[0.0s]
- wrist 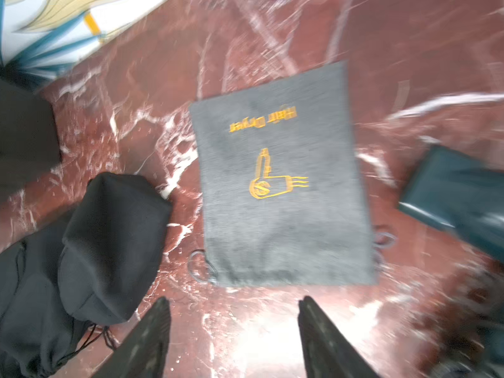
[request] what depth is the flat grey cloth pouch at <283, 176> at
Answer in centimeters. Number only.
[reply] 28.5
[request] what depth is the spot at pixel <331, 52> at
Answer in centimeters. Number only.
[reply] 28.3
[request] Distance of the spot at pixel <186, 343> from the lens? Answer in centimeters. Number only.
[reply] 30.1
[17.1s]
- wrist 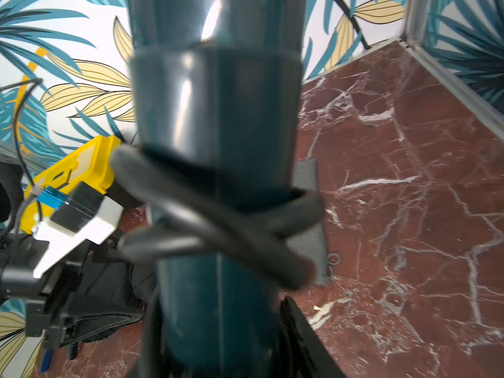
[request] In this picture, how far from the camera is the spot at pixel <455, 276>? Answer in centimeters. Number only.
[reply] 32.9
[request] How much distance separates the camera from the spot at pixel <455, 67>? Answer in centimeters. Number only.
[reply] 50.7
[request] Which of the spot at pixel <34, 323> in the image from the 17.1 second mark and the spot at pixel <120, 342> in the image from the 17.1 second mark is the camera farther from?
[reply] spot at pixel <120, 342> in the image from the 17.1 second mark
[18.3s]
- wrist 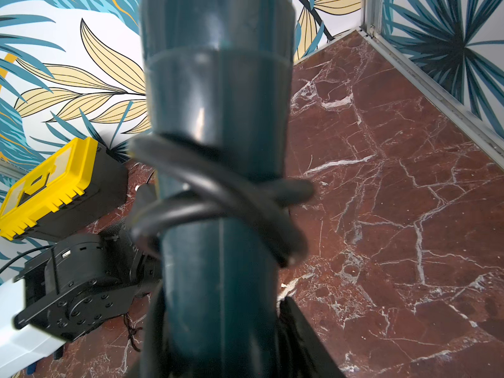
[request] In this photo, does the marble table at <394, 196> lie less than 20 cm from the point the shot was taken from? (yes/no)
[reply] No
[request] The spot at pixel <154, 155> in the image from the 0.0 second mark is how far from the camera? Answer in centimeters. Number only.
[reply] 33.7
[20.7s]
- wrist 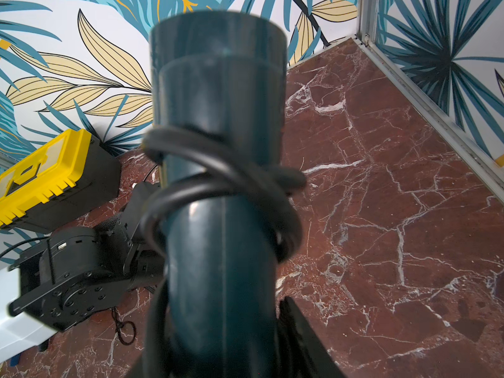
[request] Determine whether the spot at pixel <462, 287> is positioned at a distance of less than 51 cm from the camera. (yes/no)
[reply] Yes
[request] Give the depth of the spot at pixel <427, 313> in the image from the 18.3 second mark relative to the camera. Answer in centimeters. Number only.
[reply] 30.5
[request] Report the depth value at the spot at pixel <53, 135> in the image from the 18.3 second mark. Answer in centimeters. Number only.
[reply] 63.2
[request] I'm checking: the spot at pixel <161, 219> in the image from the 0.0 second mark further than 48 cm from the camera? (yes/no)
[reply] No
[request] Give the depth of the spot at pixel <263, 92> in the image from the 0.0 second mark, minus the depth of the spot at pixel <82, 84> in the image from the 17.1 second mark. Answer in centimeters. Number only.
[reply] -23.7
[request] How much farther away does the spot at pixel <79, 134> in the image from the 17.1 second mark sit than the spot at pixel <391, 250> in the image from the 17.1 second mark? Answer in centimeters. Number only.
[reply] 27.6
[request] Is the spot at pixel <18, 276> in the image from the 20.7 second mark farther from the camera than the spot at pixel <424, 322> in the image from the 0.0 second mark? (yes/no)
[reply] No
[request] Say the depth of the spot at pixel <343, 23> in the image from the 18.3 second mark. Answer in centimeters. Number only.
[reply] 59.4
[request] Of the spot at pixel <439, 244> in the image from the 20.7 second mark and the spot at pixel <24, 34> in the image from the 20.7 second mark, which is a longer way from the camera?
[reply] spot at pixel <24, 34> in the image from the 20.7 second mark
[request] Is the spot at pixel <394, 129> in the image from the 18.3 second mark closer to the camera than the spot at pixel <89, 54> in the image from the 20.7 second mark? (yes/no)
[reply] Yes
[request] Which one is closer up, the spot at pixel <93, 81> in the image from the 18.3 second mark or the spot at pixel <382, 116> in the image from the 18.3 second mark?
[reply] spot at pixel <382, 116> in the image from the 18.3 second mark
